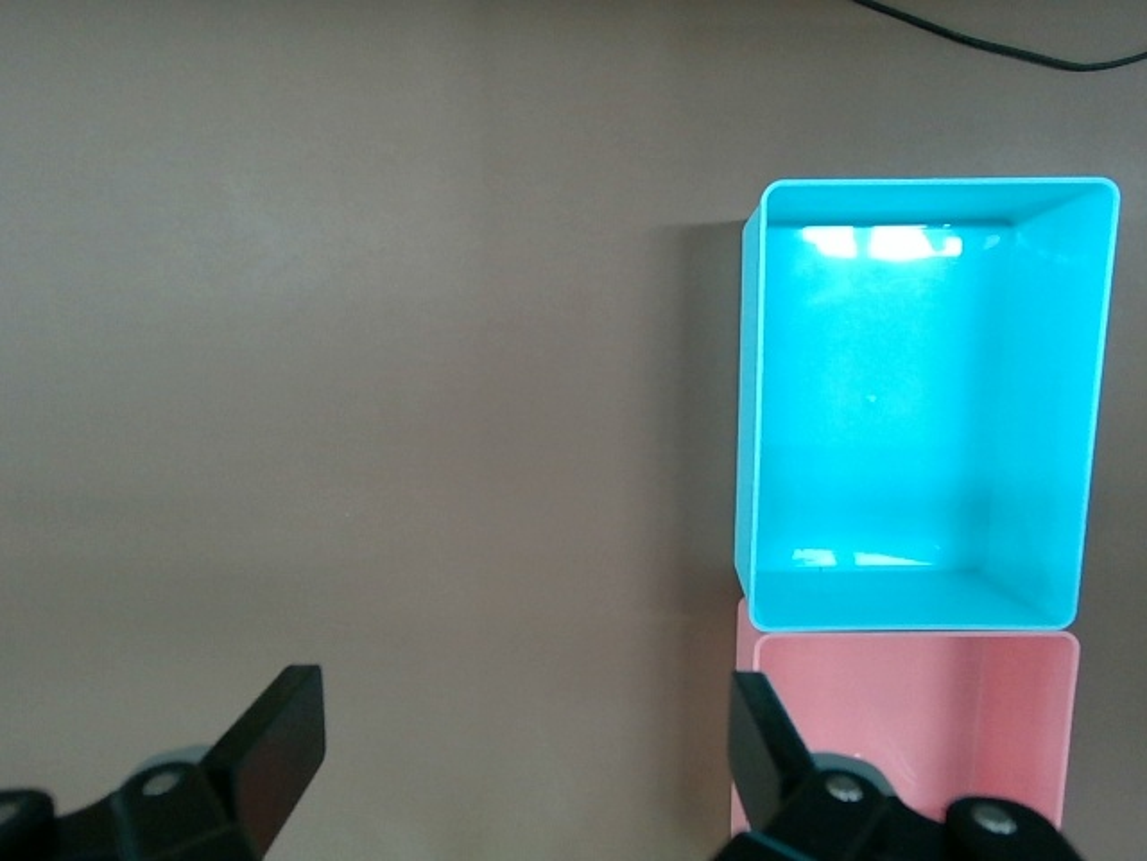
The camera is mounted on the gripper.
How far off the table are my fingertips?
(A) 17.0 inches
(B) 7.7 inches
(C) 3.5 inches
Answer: A
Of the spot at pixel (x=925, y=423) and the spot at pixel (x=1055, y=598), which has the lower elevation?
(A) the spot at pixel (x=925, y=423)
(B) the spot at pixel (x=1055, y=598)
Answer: A
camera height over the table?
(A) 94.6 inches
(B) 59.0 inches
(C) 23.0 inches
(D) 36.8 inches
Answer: C
